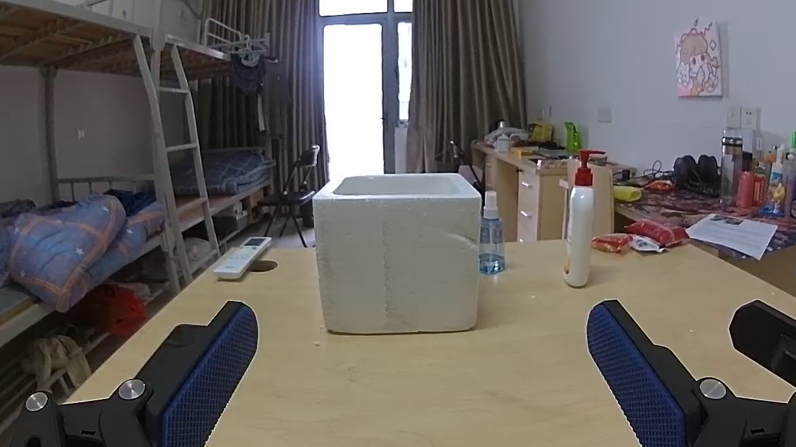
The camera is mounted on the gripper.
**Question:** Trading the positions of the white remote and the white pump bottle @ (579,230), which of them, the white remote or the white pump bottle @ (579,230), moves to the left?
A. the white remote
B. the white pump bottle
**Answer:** B.

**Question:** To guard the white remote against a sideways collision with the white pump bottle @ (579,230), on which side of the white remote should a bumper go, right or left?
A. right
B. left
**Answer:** A.

